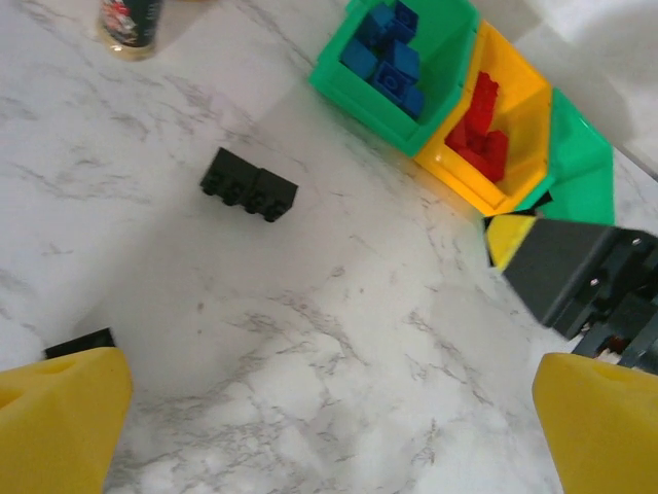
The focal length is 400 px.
What move in the plane perpendicular to the gripper's axis makes the tool tip face the spice bottle head-on? Report lengths in cm. Digits only. Positive means left and down.
[13.7, -7.2]
Moving forward 50 cm along where it's aimed, does the hand stay short of the spice bottle?
No.
